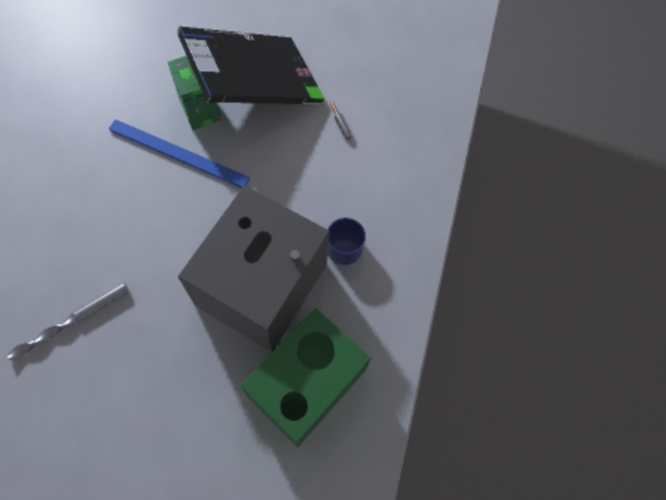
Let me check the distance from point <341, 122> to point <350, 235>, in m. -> 0.12
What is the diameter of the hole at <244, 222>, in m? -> 0.01
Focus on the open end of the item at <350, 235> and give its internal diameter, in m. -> 0.03
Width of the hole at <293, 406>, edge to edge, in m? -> 0.02
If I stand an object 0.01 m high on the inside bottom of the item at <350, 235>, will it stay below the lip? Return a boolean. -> true
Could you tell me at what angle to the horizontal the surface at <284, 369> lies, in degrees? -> 0
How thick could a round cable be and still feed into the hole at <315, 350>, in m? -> 0.03
